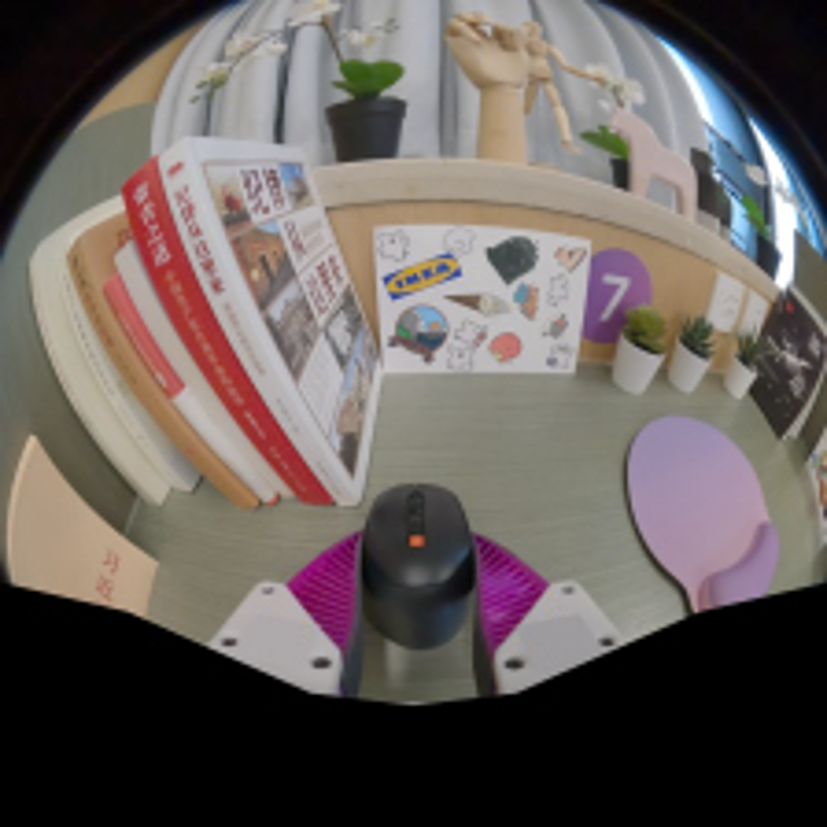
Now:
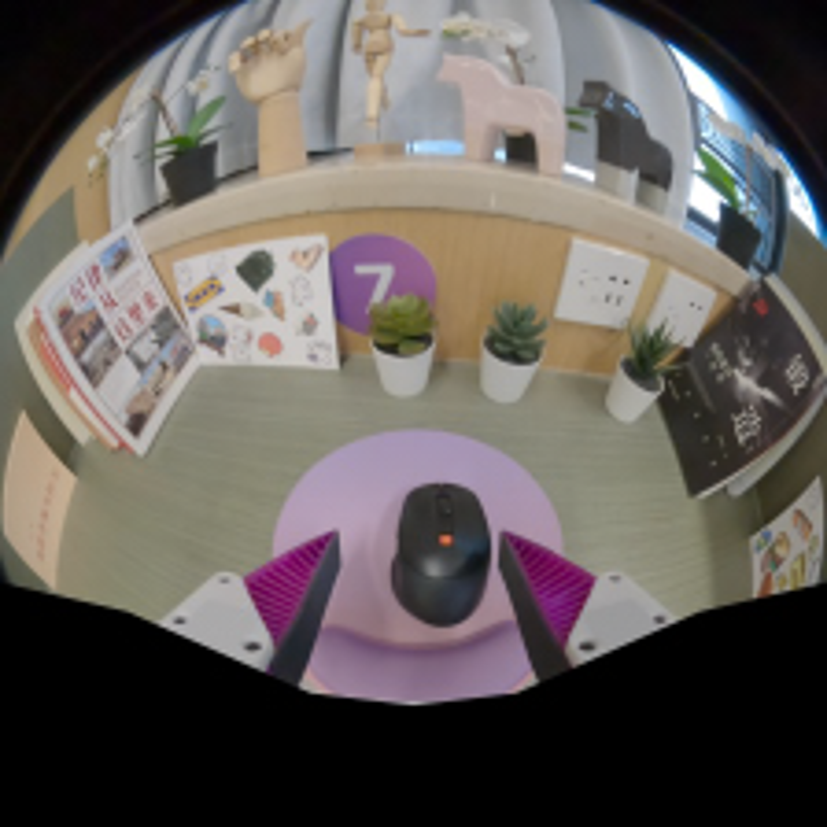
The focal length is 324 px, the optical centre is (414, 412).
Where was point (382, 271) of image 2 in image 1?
[622, 283]
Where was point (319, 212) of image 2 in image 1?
[588, 217]
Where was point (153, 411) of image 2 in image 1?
[361, 433]
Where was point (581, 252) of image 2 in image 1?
[721, 282]
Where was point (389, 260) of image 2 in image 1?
[628, 274]
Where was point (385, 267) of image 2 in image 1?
[625, 280]
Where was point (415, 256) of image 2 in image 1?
[645, 274]
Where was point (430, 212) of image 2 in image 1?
[658, 241]
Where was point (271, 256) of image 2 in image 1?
[535, 248]
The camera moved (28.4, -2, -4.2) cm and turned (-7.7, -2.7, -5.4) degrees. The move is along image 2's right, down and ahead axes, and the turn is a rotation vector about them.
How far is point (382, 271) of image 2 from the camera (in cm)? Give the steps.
Match in image 1: (622, 283)
Lens distortion: too large to triangulate
Depth ≈ 28.8 cm
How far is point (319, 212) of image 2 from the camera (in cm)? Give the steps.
Match in image 1: (588, 217)
Lens distortion: too large to triangulate
Depth ≈ 24.4 cm
